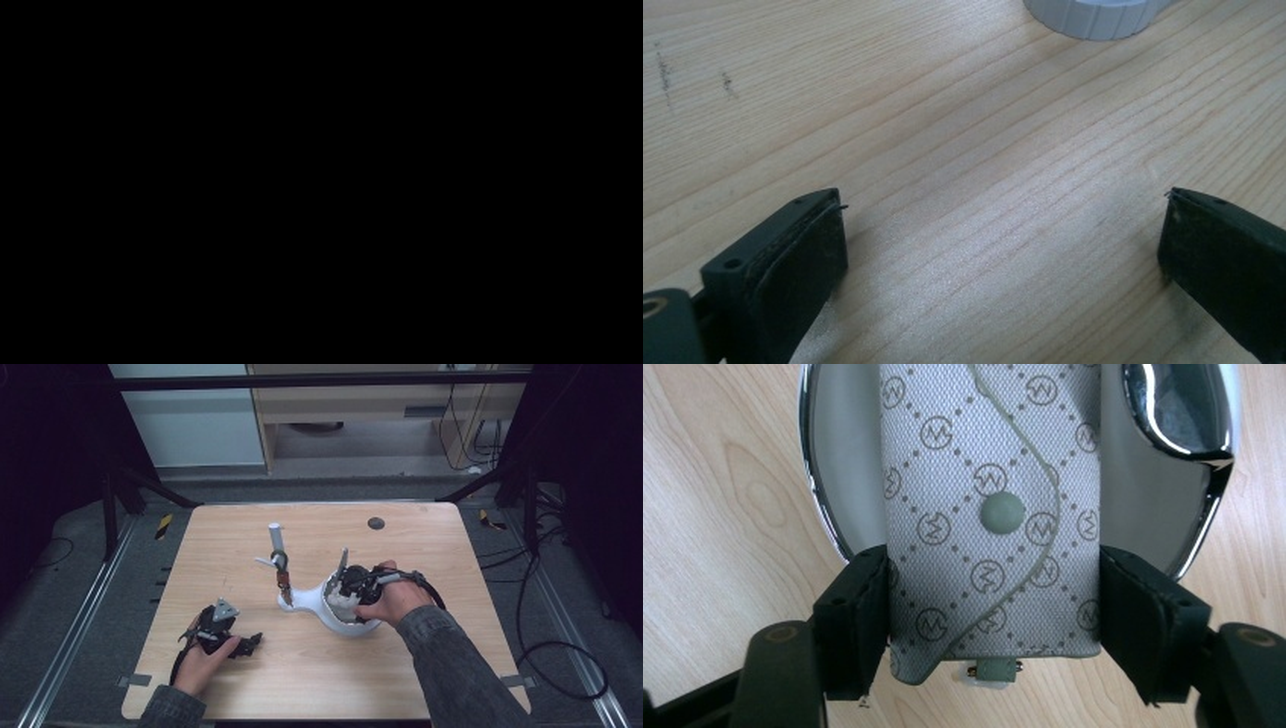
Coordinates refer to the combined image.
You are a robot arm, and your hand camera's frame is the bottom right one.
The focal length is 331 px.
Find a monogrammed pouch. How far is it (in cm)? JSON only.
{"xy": [988, 516], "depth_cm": 8.1}
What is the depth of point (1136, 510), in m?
0.12
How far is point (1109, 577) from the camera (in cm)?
8.4
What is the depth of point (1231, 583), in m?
0.25
